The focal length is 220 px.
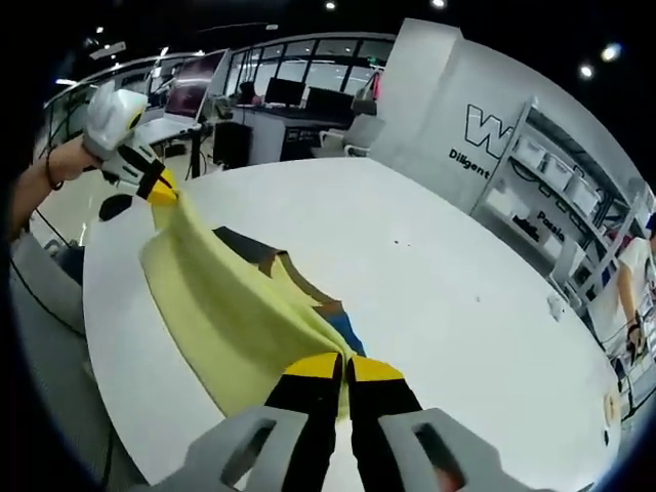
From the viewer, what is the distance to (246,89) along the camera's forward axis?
225.1 centimetres

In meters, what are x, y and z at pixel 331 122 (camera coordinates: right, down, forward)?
(-0.102, -1.495, 2.087)

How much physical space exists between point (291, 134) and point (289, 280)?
2.058 metres

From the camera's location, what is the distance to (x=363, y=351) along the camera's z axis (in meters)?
0.250

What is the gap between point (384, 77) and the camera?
187.9 cm

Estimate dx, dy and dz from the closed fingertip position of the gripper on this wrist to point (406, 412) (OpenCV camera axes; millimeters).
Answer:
(11, -1, -69)

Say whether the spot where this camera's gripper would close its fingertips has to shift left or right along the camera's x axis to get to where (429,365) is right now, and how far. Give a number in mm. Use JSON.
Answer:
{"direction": "right", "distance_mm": 113}

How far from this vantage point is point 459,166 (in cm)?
208.8

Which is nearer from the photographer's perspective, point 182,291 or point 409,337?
point 182,291

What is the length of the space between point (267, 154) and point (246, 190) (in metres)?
1.879

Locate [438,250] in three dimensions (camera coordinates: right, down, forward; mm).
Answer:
(244, -14, 505)

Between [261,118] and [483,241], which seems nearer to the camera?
[483,241]

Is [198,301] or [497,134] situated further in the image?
[497,134]

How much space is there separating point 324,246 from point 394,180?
61.3cm

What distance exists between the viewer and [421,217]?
0.634 meters

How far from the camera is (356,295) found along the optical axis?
32.1cm

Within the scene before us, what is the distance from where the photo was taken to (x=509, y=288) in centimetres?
48.8

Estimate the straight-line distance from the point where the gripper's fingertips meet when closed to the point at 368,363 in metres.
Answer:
0.031

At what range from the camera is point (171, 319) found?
7.43 inches

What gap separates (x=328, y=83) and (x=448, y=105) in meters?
2.256

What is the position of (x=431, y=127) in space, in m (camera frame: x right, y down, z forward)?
(1.059, -1.510, 2.056)

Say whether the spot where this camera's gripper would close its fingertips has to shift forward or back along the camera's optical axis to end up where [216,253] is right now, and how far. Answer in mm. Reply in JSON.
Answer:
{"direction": "forward", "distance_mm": 54}

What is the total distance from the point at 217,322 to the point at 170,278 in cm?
9.9

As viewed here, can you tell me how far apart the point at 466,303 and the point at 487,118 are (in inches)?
98.14

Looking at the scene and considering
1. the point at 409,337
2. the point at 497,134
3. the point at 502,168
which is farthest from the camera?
the point at 497,134

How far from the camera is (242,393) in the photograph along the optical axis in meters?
0.160

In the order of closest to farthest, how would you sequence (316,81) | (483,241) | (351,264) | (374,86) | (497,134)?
(351,264) < (483,241) < (497,134) < (374,86) < (316,81)
